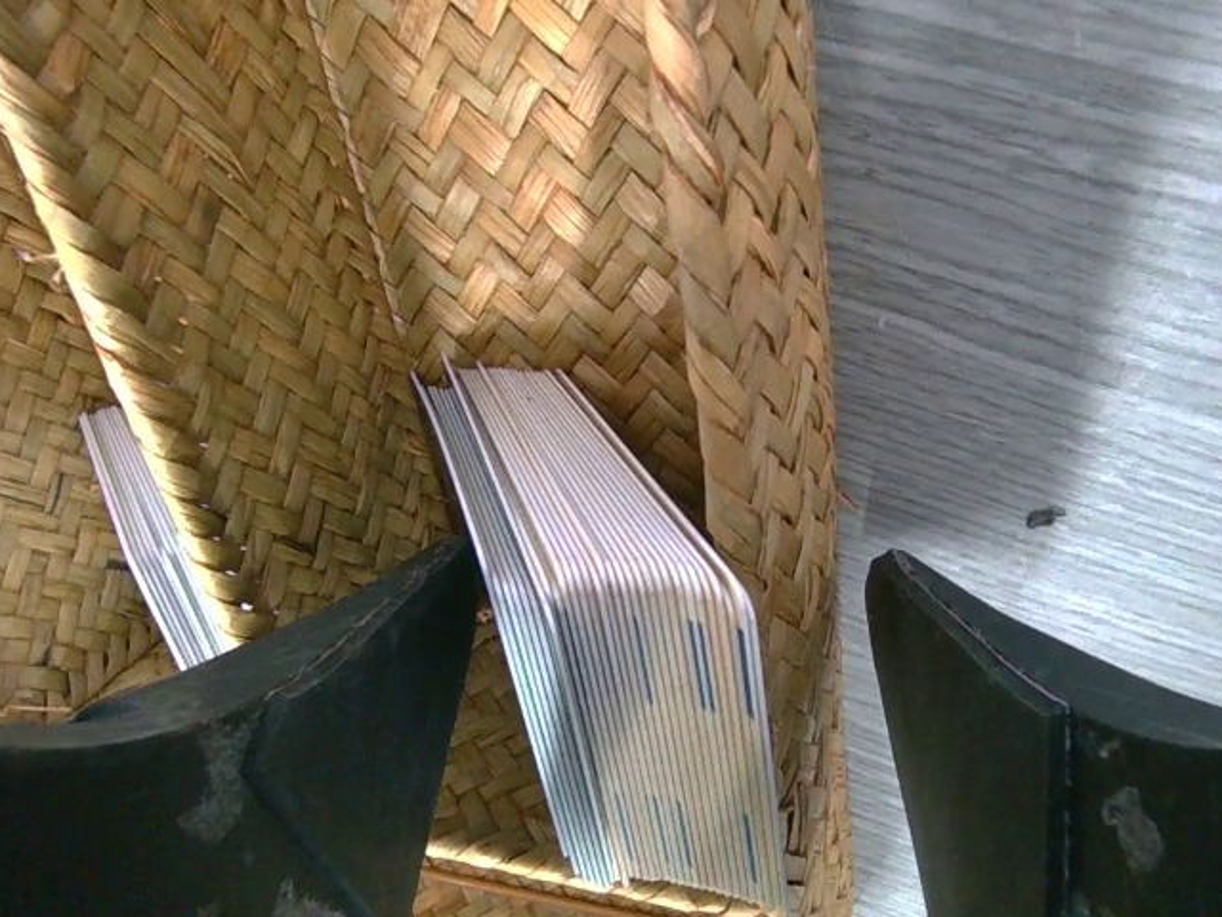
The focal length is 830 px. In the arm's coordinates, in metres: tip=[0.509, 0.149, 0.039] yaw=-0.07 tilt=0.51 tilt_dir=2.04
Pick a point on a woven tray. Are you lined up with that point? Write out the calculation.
Woven tray: pixel (12, 606)
Where the gripper would land: (671, 554)
Offset right in the image ~ -0.137 m
Offset up in the image ~ -0.023 m
Image right, in the arm's axes = (cos(yaw), sin(yaw)) = (cos(-0.07), sin(-0.07)) = (0.998, -0.070)
Image up, in the arm's axes = (-sin(yaw), cos(yaw)) = (0.070, 0.998)
Move = offset right * image right + offset up * image up = -0.137 * (0.998, -0.070) + (-0.023) * (0.070, 0.998) = (-0.138, -0.013) m
New position = tip + move = (0.509, 0.149) + (-0.138, -0.013) = (0.371, 0.136) m
Length of the move = sqrt((-0.138)**2 + (-0.013)**2) = 0.139 m
Lined up (within 0.02 m)? 0.139 >= 0.02, so no
